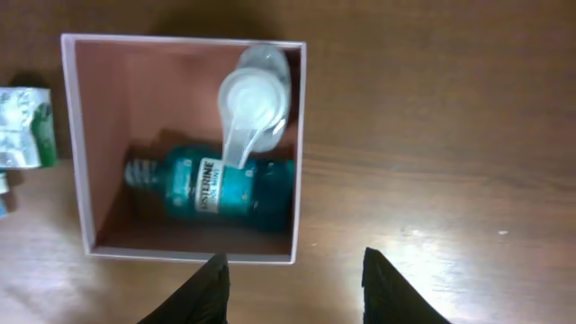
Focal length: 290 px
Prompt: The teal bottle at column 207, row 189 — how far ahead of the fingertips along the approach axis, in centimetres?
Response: 19.6 centimetres.

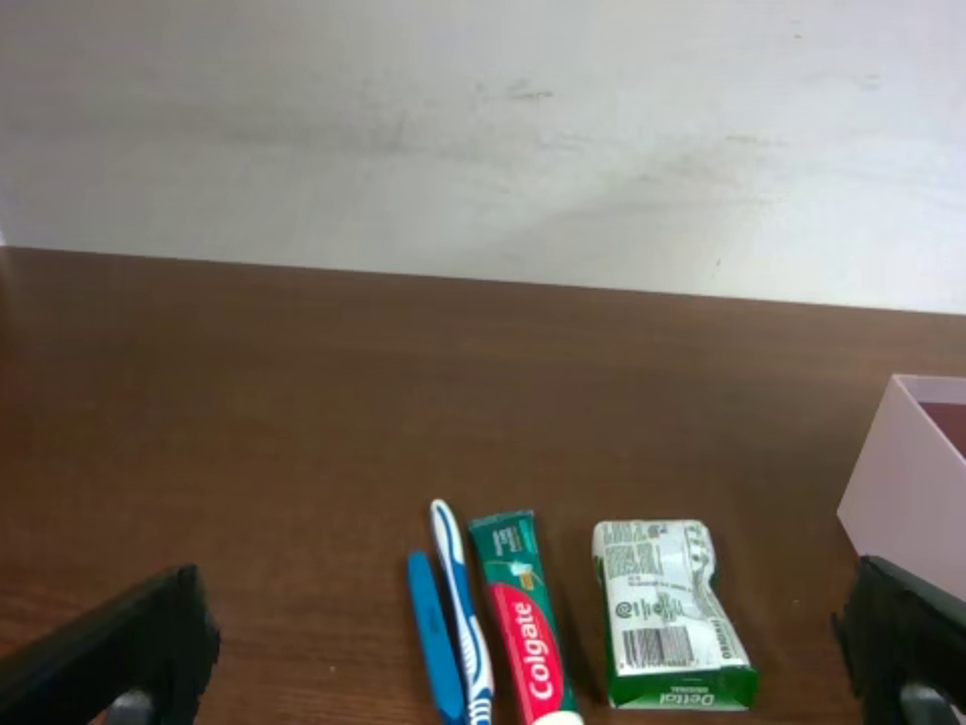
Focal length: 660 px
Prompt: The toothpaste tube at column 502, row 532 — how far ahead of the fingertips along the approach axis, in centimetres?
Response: 18.7 centimetres.

